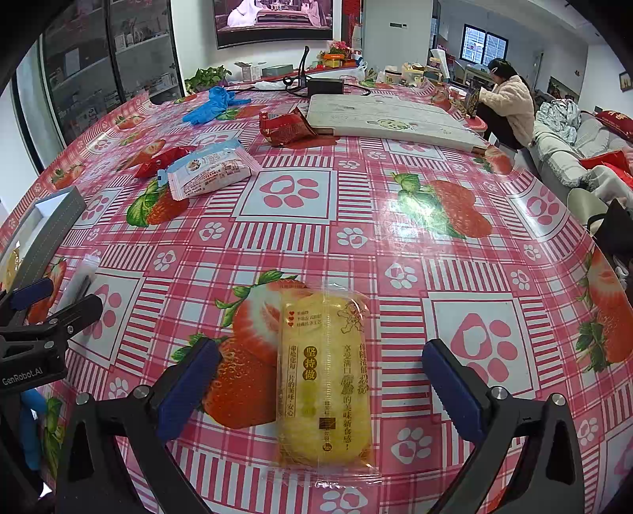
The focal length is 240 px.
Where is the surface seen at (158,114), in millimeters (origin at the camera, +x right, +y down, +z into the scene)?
(-421, -409, 435)

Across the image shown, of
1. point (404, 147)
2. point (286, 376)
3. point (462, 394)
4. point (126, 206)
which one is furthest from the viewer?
point (404, 147)

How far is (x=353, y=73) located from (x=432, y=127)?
133.51 inches

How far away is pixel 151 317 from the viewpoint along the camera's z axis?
0.392ft

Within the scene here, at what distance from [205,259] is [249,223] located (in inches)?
1.56

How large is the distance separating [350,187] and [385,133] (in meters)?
0.123

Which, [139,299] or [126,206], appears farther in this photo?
[126,206]

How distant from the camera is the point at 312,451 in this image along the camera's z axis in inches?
2.88

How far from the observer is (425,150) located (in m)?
0.240

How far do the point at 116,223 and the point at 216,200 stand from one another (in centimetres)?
11.3

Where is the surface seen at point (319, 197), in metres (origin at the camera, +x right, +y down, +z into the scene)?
(0.000, -0.055, 0.179)

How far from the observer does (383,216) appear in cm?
16.7

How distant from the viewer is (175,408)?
2.45 inches

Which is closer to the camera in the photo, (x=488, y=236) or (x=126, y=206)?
(x=488, y=236)

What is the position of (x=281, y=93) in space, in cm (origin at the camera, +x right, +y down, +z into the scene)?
(-7.7, -36.3, 40.1)

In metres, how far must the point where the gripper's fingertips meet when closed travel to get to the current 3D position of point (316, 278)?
0.033

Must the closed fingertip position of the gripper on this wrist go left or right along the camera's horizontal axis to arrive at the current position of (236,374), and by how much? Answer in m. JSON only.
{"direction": "left", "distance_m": 0.041}

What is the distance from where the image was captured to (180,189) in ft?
0.568

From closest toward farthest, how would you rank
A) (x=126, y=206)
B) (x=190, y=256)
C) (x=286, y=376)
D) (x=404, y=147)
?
1. (x=286, y=376)
2. (x=190, y=256)
3. (x=126, y=206)
4. (x=404, y=147)

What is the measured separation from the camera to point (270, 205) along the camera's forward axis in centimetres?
17.3

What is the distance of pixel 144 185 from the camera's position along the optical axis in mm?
209

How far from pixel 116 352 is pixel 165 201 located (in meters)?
0.142

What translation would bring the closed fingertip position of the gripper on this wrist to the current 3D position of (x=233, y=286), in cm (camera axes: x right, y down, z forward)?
(-5.0, -2.7, 0.4)

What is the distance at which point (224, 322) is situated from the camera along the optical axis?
12.0 cm

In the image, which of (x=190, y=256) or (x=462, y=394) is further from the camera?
(x=190, y=256)

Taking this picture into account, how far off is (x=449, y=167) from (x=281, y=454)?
0.921 ft

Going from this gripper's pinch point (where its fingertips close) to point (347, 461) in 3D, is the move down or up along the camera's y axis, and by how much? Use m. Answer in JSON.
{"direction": "down", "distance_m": 0.036}
